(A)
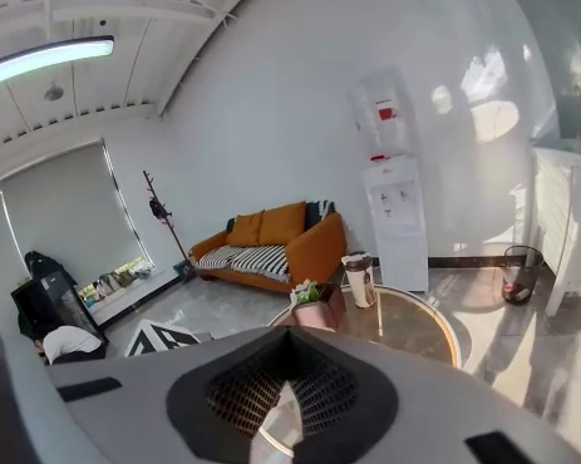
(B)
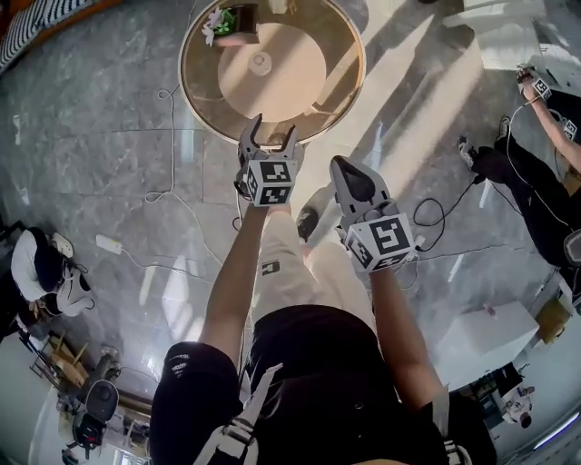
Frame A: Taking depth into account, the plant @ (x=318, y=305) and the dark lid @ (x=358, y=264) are 172 mm apart.
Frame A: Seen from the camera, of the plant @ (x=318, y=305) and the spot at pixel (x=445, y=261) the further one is the spot at pixel (x=445, y=261).
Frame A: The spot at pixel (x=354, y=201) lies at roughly 1448 mm from the camera.
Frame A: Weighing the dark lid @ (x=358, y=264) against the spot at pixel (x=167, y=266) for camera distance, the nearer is the dark lid @ (x=358, y=264).
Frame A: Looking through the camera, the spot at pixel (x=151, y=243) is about 2524 mm away.
